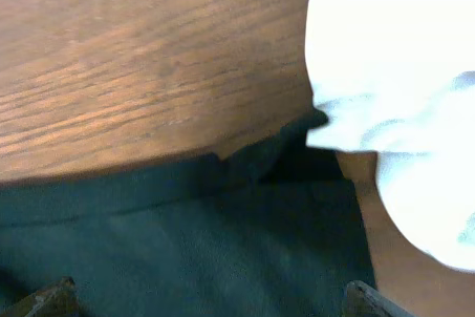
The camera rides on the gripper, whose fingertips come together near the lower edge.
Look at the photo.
<question>Question for the scene: gripper goes 4 centimeters ahead in its facing direction — is the white garment at x=428, y=64 still beyond it? Write 1 for yes and 0 for no.</question>
<answer>1</answer>
<question>Left or right: which way must the jaws travel to line up with the white garment at x=428, y=64? Reply in plain English.</question>
<answer>Should be right.</answer>
<question>After going 3 centimeters forward, am I still short of the black garment at x=209, y=247? Write 1 for yes and 0 for no.</question>
<answer>1</answer>
<question>Would the jaws have to travel up or down in the wrist-cam image to be aimed directly at the white garment at x=428, y=64? Reply in plain English.</question>
<answer>Head up to aim at the white garment at x=428, y=64.</answer>
